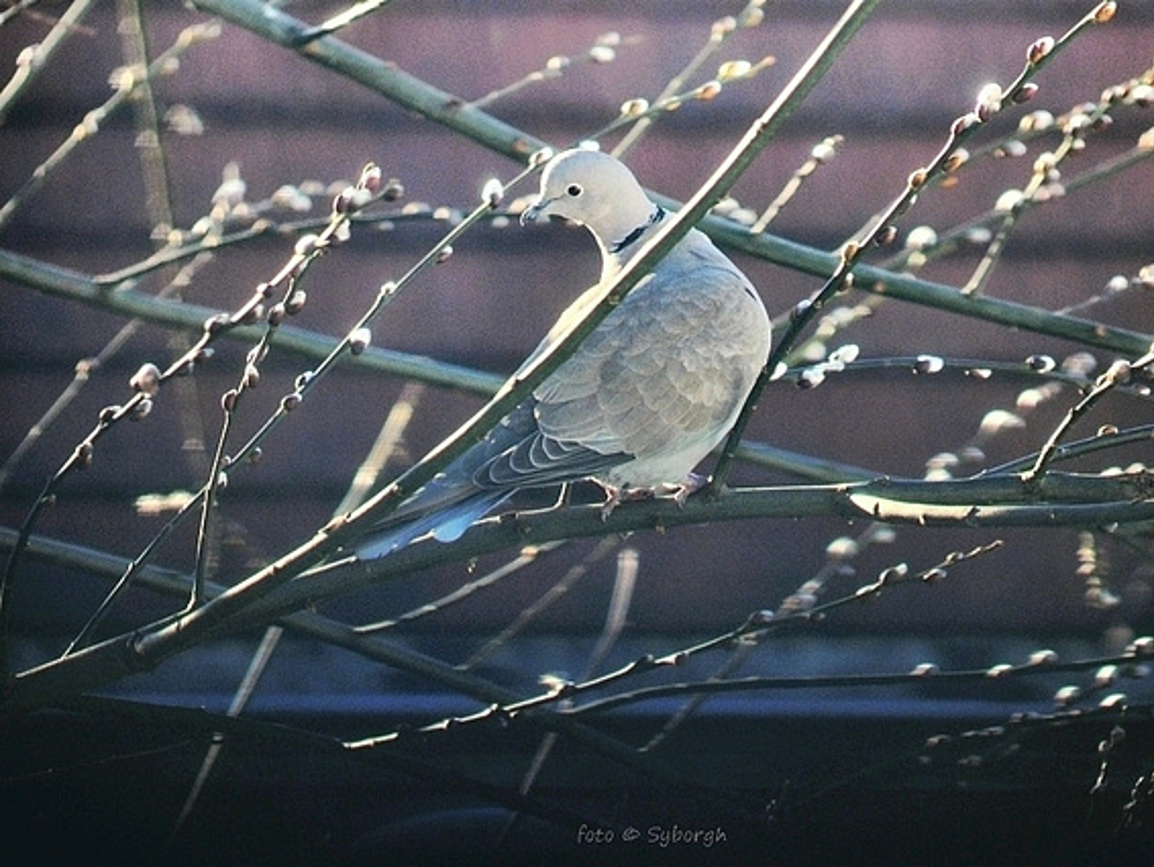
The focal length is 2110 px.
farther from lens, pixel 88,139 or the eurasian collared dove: Pixel 88,139.
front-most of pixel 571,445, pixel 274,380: Pixel 571,445.
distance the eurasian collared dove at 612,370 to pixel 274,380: 0.4 m.
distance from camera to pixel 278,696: 1.3 m.
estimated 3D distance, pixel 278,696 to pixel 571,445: 0.4 m.
